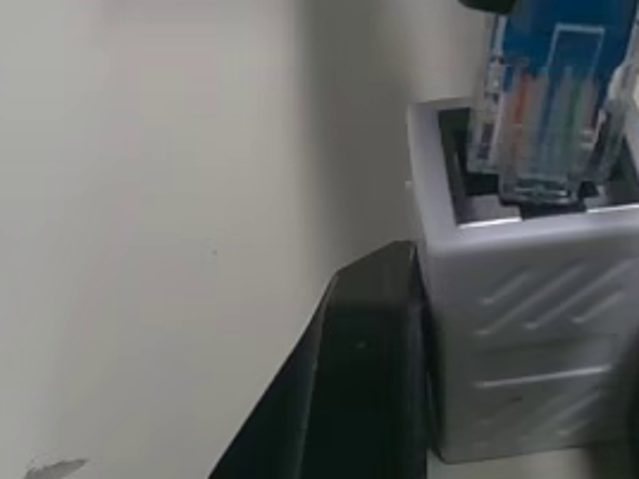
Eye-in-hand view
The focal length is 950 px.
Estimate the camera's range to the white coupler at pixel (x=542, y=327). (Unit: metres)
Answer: 0.081 meters
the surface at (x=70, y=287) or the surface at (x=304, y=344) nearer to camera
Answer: the surface at (x=304, y=344)
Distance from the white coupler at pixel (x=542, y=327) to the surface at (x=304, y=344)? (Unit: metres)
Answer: 0.021 meters
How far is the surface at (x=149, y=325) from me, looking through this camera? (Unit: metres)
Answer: 0.114 meters
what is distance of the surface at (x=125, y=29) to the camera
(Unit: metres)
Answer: 0.150 meters
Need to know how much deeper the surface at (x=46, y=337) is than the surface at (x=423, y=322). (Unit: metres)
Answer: 0.030 meters
